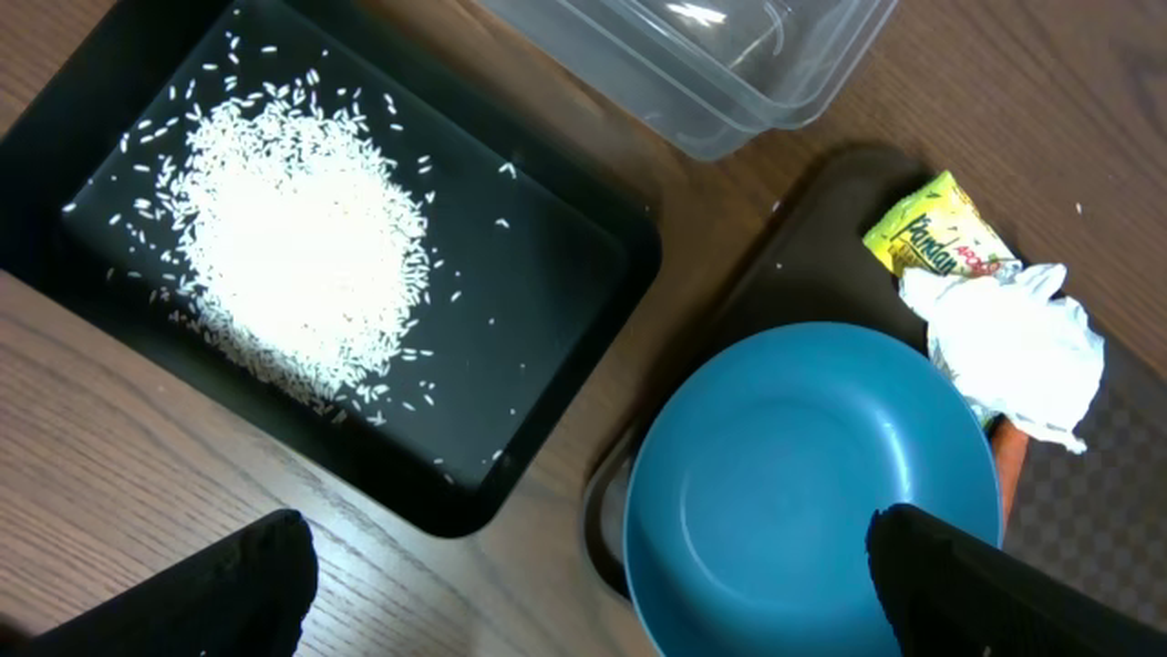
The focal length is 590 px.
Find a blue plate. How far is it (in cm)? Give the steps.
Position in the image: (815, 429)
Edge pixels: (631, 490), (998, 490)
Span in the image = 998 − 631 = 367 px
True span ≈ 19.2 cm
Depth = focal length × true span ÷ span in the image = 590 × 19.2 ÷ 367 = 30.9 cm
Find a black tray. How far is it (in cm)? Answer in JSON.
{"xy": [549, 276], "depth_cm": 32.5}
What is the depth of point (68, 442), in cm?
29.1
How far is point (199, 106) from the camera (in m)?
0.301
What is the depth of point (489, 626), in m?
0.319
